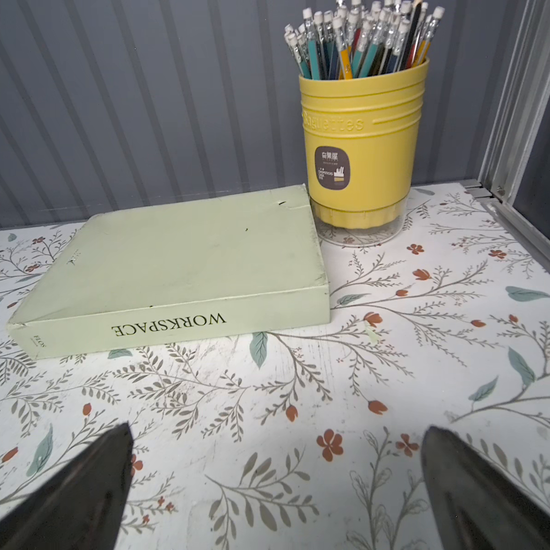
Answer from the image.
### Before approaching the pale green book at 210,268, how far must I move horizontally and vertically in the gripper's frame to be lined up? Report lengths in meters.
left: 0.067 m; down: 0.038 m

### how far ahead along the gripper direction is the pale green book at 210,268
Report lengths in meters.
0.192 m

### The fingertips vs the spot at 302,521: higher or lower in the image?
higher

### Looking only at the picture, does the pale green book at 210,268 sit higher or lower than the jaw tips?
higher

